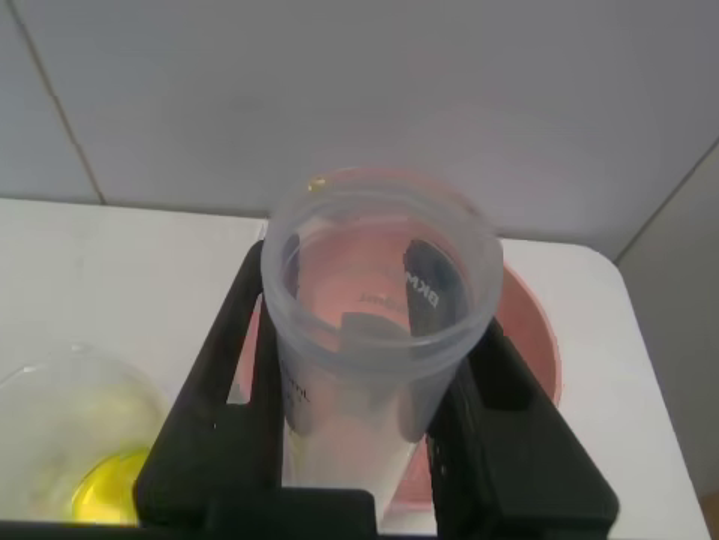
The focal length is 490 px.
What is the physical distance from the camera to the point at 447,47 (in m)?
0.264

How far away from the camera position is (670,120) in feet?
0.982

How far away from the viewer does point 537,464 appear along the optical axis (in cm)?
7.2

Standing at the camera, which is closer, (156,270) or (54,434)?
(54,434)

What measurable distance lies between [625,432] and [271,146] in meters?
0.274

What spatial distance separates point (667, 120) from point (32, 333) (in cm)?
40.7

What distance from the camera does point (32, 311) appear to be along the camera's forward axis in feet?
0.986

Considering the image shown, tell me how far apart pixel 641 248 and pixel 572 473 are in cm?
36.7

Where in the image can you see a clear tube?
[375,338]

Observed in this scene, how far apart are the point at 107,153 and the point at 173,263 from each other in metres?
0.089

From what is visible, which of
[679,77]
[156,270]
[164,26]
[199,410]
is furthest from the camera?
[156,270]

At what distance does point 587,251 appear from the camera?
0.377 m

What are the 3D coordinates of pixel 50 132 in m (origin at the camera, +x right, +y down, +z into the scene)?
(-0.210, -0.094, 0.310)

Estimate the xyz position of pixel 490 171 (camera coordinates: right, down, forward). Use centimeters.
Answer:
(8.5, -6.4, 33.1)

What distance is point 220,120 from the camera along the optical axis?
0.302m

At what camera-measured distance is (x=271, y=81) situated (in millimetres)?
280

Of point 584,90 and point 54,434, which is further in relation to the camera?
point 584,90

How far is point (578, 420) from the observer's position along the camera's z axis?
0.974 feet
